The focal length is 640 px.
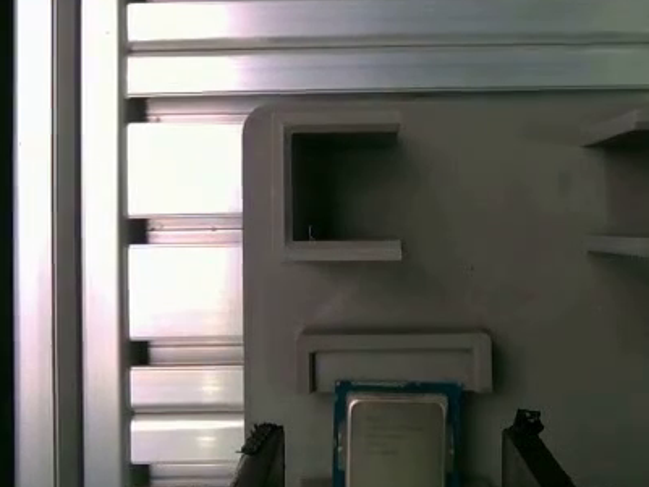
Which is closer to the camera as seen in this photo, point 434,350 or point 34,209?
point 434,350

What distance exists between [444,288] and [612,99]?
0.277 ft

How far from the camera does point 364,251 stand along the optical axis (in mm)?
165

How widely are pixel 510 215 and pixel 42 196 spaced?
152mm

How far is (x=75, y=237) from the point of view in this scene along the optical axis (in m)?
0.218

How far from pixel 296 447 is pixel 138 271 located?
76 mm

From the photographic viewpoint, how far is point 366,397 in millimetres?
191

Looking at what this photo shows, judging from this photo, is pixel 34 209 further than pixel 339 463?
Yes

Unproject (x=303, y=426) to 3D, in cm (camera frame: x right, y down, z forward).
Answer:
(-0.6, 5.7, 20.6)

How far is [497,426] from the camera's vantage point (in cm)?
20.3

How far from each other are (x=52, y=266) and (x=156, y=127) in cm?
5.7

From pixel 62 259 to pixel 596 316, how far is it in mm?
174

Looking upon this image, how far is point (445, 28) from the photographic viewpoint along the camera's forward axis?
8.14 inches

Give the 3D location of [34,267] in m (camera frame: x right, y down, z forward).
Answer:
(-0.095, 0.008, 0.216)

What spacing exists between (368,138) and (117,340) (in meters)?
0.107

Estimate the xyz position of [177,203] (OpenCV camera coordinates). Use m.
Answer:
(-0.048, -0.014, 0.213)

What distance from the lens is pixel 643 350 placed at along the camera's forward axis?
0.656 ft

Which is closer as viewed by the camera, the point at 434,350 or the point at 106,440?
the point at 434,350

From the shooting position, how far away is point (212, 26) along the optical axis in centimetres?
21.1

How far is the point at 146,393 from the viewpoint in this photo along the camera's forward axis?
0.712ft

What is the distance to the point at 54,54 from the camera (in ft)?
0.698
